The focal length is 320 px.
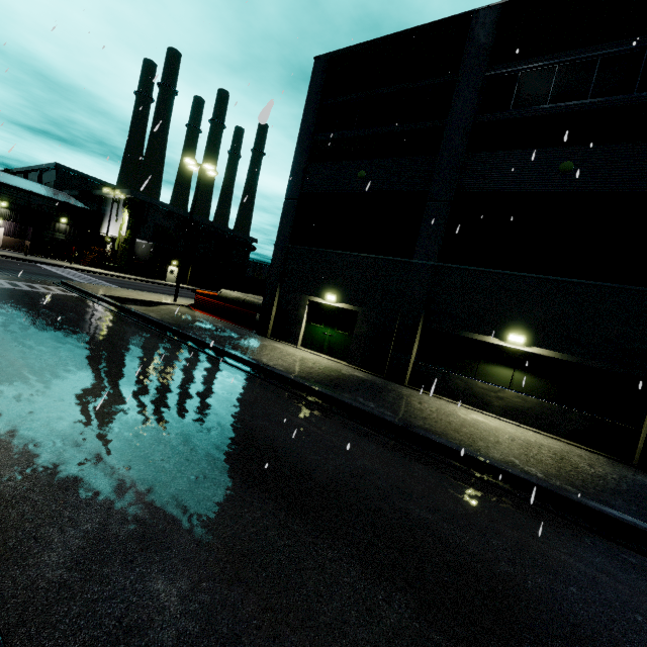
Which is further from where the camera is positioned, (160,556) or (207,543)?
(207,543)

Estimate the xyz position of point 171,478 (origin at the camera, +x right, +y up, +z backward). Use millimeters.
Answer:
(-2058, -2099, -4375)

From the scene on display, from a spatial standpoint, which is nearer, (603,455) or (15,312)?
(603,455)

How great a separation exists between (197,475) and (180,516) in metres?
0.83

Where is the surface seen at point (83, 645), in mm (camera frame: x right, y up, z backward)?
(-1731, -2321, -2332)

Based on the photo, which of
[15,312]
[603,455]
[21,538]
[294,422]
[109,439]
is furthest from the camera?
[15,312]

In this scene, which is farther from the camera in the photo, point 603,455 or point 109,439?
point 603,455

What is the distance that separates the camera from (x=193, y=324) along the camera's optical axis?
17.9 metres

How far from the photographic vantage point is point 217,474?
15.4 ft

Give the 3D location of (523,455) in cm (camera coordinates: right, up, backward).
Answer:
(549, -363, -889)

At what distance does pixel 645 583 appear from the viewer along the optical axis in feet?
14.6

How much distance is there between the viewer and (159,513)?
3.73 metres

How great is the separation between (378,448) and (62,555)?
17.5 feet

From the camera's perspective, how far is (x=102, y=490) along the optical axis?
3.87m

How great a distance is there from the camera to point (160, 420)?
5938 mm

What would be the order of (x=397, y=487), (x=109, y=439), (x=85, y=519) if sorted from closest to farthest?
(x=85, y=519)
(x=109, y=439)
(x=397, y=487)

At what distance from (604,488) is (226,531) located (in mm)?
9042

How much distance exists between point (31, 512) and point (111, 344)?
774 cm

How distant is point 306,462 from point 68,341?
8.27 metres

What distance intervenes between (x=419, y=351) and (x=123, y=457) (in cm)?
1110

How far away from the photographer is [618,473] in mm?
8461

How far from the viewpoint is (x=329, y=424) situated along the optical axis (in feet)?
25.0

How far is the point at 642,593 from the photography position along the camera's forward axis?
13.9 feet
